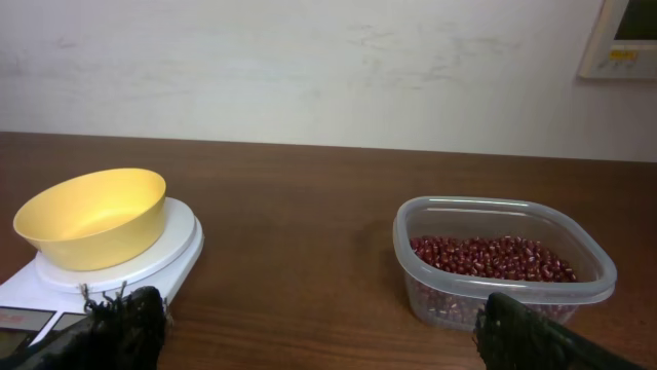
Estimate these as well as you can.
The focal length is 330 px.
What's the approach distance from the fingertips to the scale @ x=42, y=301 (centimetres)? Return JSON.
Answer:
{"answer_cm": 13.9}
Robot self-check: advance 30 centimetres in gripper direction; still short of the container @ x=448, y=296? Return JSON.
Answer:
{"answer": false}
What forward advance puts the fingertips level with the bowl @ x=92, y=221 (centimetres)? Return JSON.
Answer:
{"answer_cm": 22.4}
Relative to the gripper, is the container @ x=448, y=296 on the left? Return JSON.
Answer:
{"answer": false}
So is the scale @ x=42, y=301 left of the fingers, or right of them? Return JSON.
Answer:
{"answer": "left"}
